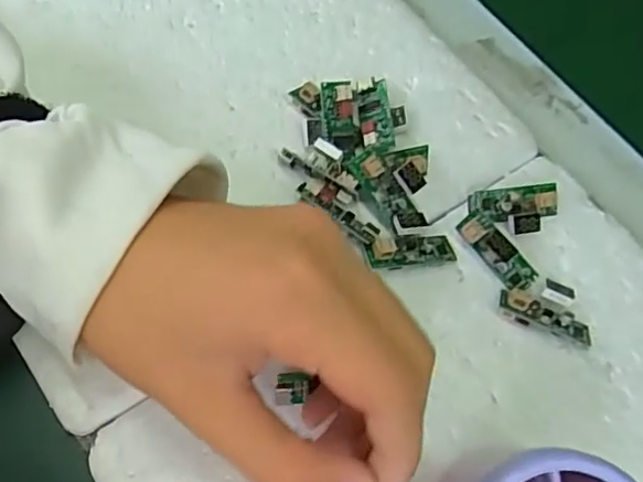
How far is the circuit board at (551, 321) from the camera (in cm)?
26.5
